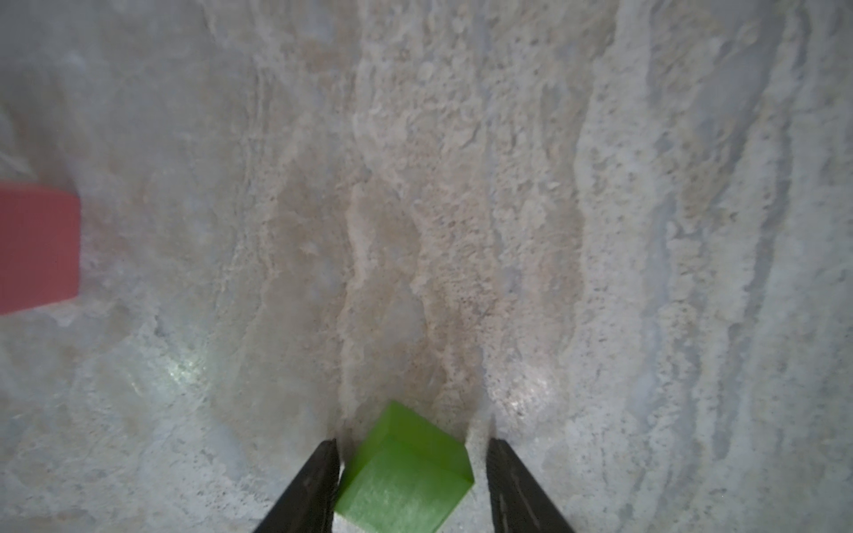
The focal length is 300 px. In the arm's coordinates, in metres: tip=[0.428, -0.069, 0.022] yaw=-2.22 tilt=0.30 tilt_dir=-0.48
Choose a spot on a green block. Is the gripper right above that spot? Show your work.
Green block: at (405, 475)
Spot straight below the gripper: (407, 458)
Gap right in the picture ≈ 0.000 m
Gap up in the picture ≈ 0.004 m
Picture right, in the arm's axes = (cos(yaw), sin(yaw)) = (cos(-2.22), sin(-2.22)) = (-0.605, -0.797)
Picture up, in the arm's axes = (-sin(yaw), cos(yaw)) = (0.797, -0.605)
Move = gap right · picture right + gap up · picture up = 0.000 · (-0.605, -0.797) + 0.004 · (0.797, -0.605) = (0.003, -0.002) m
Goal = tip + move = (0.428, -0.069) + (0.003, -0.002) = (0.431, -0.071) m
Distance to move = √(0.003² + (-0.002)²) = 0.004 m
Lined up (within 0.02 m)? 0.004 < 0.02, so yes
